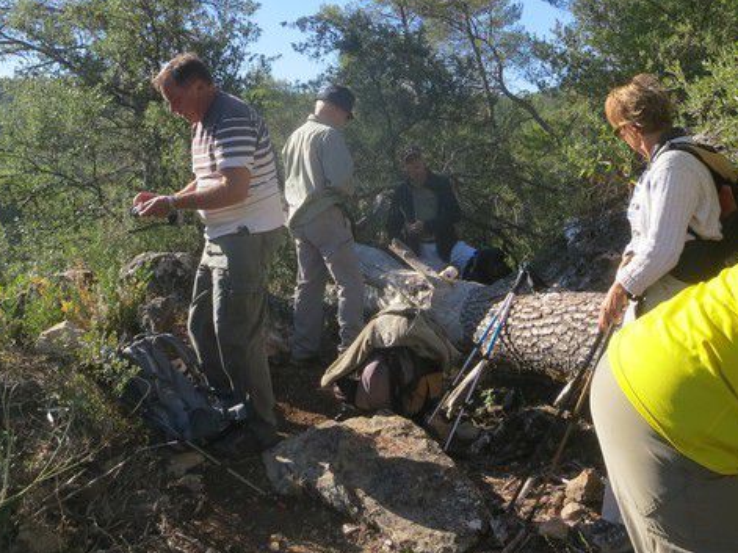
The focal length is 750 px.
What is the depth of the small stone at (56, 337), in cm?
385.4
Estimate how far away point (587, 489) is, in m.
3.255
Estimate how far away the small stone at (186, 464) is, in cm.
327.6
